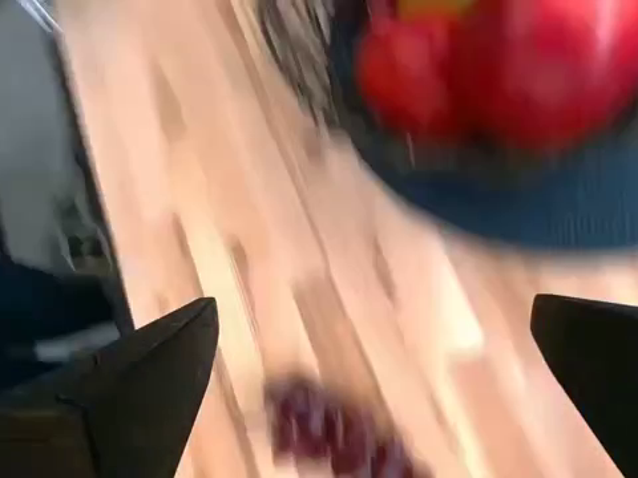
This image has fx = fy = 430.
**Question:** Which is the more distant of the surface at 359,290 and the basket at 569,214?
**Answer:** surface at 359,290

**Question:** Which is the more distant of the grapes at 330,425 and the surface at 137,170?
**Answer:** surface at 137,170

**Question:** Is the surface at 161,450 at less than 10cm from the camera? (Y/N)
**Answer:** Y

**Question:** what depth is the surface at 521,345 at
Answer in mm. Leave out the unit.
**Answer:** 291

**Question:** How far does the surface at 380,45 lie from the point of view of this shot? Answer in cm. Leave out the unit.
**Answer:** 25.0

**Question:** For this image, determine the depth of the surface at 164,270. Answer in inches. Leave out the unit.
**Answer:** 17.2

